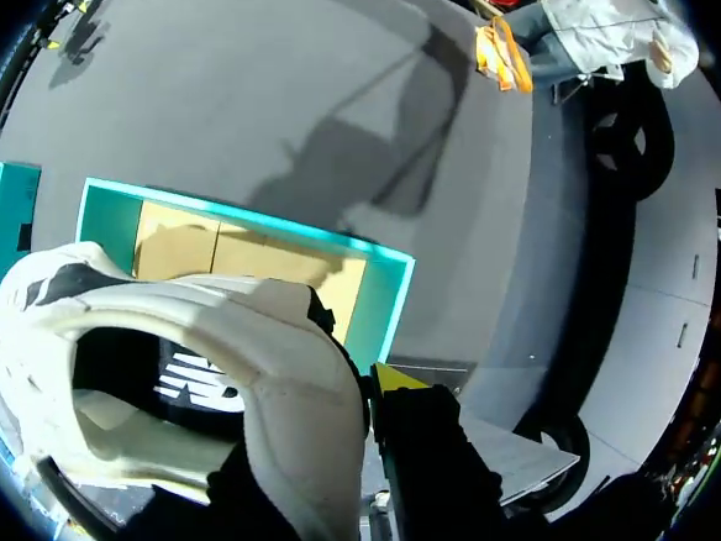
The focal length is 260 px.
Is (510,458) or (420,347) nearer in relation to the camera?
(510,458)

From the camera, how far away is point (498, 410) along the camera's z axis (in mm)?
1575

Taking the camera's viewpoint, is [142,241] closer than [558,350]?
Yes

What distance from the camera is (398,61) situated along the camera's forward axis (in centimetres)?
33.7

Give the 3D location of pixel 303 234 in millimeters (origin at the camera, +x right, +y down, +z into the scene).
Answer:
(-49, -31, 216)

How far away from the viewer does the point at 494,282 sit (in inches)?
17.12

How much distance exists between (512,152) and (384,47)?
0.310m

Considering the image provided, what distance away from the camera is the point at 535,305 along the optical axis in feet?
4.829

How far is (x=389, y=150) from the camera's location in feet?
1.178

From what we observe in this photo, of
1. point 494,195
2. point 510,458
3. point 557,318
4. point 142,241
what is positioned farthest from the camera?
point 557,318

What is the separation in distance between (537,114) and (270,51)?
73.44 inches

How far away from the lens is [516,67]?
0.364 metres

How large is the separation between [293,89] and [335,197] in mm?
185

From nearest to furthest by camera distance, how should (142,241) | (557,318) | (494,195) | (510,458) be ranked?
(510,458) → (142,241) → (494,195) → (557,318)

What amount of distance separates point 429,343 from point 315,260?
0.770 ft

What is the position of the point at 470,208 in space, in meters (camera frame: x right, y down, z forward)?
(0.185, -0.104, 0.402)

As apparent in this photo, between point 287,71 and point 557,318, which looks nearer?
point 287,71

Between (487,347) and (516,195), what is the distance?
30.1cm

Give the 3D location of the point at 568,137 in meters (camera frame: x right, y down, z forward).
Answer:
(1.647, -1.045, 1.369)

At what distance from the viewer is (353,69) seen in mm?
326

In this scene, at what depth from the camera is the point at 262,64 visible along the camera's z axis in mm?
294

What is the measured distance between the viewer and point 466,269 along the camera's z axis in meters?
0.416

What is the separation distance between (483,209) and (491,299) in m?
0.165
